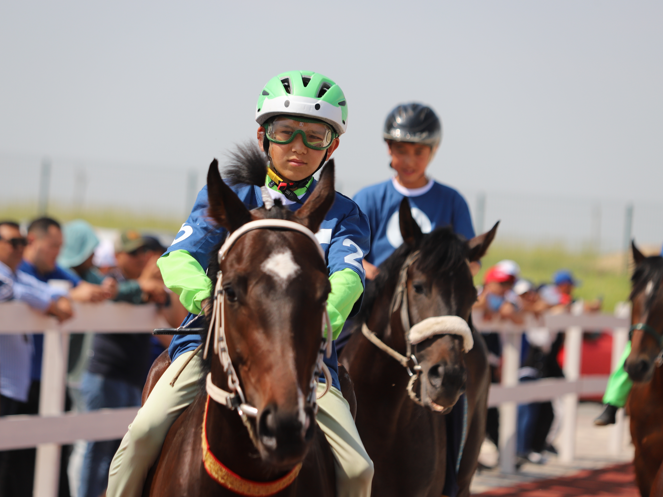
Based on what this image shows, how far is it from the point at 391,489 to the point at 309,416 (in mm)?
4302

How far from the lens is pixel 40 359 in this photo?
12.6 m

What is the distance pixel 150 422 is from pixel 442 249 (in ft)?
10.7

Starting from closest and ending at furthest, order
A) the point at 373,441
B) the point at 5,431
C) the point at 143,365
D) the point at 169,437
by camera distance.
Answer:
the point at 169,437
the point at 373,441
the point at 5,431
the point at 143,365

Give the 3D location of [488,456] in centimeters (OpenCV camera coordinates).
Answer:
(210, 280, 2019)

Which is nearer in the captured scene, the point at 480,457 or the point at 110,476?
the point at 110,476

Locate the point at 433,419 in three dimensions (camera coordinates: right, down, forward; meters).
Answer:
(0.60, 1.00, 8.81)

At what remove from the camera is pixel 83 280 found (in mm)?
14829

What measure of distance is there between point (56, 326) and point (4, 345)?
3.50 ft

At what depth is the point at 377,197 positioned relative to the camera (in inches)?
423

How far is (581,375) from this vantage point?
27420mm

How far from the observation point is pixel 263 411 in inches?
155

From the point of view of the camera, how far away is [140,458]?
17.9 ft

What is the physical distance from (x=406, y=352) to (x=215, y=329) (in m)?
3.76

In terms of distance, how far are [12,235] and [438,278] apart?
18.5ft

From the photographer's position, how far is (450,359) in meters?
7.72

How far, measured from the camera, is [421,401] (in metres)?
7.98

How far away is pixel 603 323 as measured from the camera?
21272 millimetres

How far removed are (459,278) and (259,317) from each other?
427 centimetres

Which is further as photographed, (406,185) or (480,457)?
(480,457)

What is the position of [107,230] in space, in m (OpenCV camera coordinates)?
(-4.86, -0.40, 32.55)

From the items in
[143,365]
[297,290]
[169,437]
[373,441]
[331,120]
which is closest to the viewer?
[297,290]

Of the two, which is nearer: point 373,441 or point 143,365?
point 373,441
